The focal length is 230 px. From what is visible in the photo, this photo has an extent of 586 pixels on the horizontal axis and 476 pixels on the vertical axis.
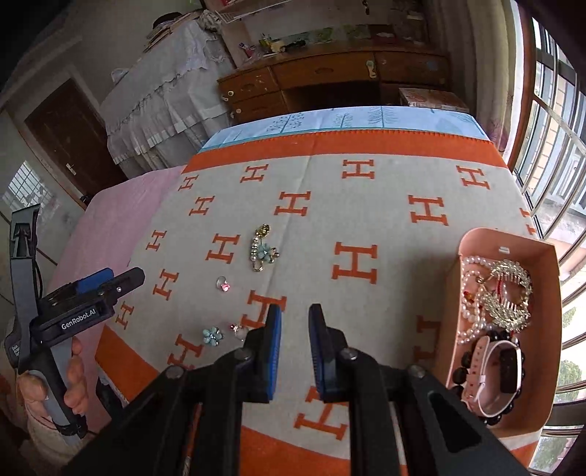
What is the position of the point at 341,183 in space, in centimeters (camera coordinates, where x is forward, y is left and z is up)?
(28.8, -6.4, 9.3)

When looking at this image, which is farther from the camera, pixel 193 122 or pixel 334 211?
pixel 193 122

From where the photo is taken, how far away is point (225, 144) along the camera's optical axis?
0.476m

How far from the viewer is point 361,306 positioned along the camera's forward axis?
0.198m

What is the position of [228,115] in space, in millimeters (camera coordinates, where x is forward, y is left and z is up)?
(1178, 413, 859)

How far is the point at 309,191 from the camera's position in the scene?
29.7 cm

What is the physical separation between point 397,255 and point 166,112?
1.562 meters

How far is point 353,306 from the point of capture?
200mm

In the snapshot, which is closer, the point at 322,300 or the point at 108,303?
the point at 108,303

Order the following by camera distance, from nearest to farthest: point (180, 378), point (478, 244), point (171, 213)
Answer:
1. point (180, 378)
2. point (478, 244)
3. point (171, 213)

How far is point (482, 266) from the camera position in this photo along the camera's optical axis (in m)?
0.167

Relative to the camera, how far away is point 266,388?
67 mm

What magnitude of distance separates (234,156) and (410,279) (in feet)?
1.291

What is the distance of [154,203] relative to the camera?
2.310 feet

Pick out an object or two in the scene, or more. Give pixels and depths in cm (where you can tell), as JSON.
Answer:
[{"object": "orange-and-grey H-patterned blanket", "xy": [366, 219], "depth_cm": 24.6}, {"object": "pink cardboard box", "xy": [510, 241]}]

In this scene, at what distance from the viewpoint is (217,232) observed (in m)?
0.311

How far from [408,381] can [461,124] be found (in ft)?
1.568

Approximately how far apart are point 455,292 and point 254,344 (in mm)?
153
